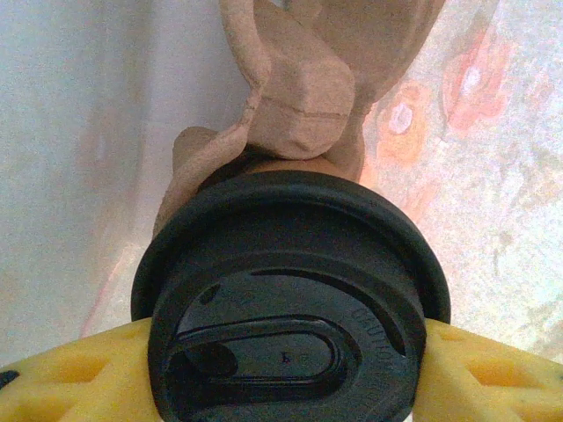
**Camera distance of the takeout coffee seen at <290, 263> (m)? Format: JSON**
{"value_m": 0.066}

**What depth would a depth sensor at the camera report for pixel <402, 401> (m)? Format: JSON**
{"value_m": 0.082}

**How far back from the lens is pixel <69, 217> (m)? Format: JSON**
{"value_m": 0.184}

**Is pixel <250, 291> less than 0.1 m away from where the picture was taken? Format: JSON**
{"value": true}

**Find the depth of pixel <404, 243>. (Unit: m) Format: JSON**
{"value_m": 0.081}

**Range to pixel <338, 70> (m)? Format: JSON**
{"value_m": 0.092}

